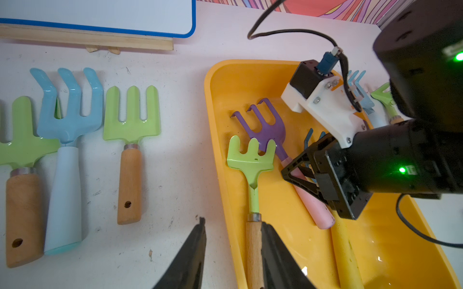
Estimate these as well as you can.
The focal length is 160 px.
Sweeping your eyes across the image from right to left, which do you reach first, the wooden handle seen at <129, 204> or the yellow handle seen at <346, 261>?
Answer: The yellow handle.
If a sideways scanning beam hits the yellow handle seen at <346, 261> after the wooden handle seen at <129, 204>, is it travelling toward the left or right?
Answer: Right.
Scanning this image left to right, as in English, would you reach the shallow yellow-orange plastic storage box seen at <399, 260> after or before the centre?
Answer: After.
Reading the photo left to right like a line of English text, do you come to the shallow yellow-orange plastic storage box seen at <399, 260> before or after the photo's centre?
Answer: After.
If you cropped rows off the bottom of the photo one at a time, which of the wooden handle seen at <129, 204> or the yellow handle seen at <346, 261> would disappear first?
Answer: The yellow handle.
